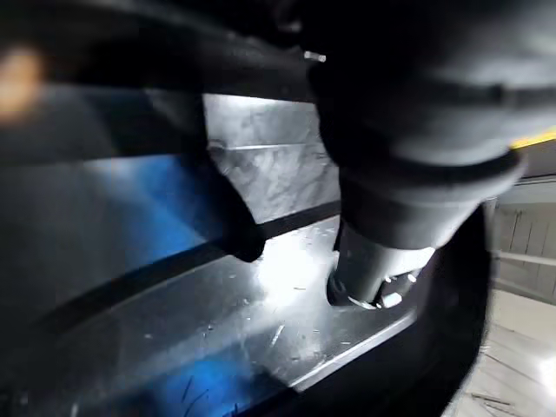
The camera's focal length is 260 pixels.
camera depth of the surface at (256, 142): 4.3 inches
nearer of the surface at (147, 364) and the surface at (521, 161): the surface at (521, 161)
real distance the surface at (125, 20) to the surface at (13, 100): 1.7 inches
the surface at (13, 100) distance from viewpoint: 3.0 inches
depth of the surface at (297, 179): 4.7 inches
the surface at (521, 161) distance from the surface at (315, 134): 3.0 inches
